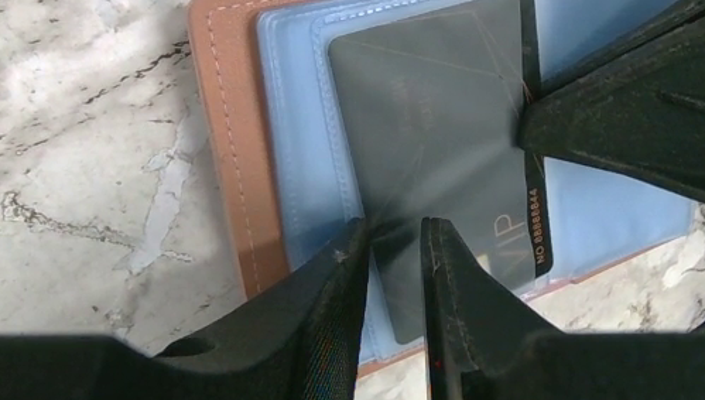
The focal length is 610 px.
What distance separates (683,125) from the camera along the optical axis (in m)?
0.140

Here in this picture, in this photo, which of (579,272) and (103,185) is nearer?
(103,185)

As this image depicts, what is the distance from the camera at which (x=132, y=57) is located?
0.419 feet

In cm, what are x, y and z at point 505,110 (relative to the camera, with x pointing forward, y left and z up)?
(15.7, -4.0, 2.3)

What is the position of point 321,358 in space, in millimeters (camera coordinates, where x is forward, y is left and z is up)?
(83, 4, -21)

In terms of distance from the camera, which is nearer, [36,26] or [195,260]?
[36,26]

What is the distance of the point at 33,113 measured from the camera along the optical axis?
12.4 cm

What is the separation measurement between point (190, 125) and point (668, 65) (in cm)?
10.9

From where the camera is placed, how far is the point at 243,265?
14.3 centimetres

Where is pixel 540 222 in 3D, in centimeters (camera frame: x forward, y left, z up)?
(17.2, -5.4, -0.7)

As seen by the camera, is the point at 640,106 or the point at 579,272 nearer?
the point at 640,106

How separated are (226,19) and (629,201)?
0.440 feet

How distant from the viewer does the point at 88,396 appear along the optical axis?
3.4cm

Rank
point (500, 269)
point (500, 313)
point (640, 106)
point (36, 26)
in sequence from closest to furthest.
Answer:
point (500, 313), point (36, 26), point (640, 106), point (500, 269)

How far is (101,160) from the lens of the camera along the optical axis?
13.1 cm

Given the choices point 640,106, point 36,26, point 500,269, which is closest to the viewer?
point 36,26

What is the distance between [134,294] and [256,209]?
0.105 ft

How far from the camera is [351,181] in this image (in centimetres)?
14.6

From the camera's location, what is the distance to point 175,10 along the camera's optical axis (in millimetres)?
128

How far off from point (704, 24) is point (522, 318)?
3.51 inches

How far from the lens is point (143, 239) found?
139 millimetres

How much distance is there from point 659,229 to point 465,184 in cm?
8.5

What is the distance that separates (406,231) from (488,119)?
3.6 cm
